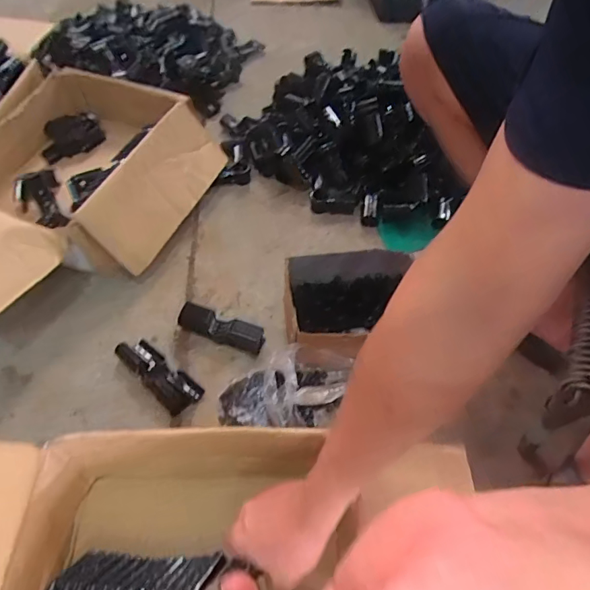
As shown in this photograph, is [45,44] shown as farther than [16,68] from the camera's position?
Yes

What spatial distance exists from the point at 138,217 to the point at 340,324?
36.5 centimetres

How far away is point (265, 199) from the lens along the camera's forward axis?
0.890 meters

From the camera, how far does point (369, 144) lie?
872mm

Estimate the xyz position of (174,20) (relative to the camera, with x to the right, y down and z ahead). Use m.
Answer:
(-0.313, -0.712, 1.215)

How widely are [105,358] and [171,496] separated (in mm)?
233

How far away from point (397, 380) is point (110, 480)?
437 mm

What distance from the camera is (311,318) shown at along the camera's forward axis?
72.4 centimetres

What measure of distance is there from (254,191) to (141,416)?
46.0 cm

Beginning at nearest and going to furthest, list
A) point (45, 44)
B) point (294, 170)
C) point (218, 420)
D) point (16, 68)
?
point (218, 420) < point (294, 170) < point (16, 68) < point (45, 44)

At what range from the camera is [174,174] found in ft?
2.730

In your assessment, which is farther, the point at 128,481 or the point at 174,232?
the point at 174,232

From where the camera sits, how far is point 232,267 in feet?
2.648

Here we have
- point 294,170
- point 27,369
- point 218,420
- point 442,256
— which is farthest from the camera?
point 294,170

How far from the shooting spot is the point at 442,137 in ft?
1.895

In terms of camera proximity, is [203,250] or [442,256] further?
[203,250]

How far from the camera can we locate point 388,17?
1.281 m

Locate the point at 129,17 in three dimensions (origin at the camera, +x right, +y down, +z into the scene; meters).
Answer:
(-0.437, -0.735, 1.241)

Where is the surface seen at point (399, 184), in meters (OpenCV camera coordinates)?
(0.193, -0.205, 0.869)

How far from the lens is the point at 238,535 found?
0.472 meters

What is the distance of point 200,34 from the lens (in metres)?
1.180

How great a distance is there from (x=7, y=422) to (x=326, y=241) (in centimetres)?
55.7

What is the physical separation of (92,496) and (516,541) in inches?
22.20
